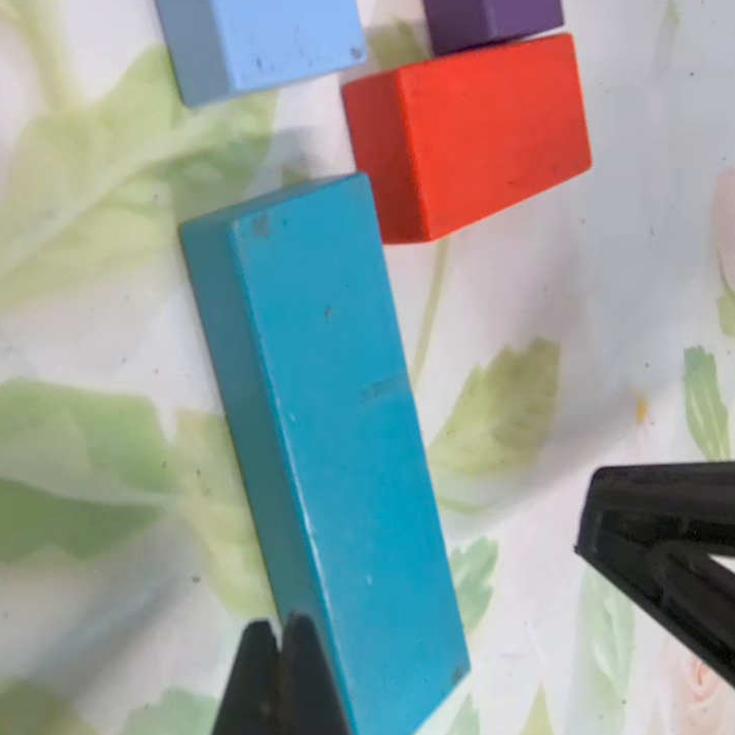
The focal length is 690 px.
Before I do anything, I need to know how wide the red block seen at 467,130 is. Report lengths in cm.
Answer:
about 3 cm
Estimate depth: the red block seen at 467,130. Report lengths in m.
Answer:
about 0.13 m
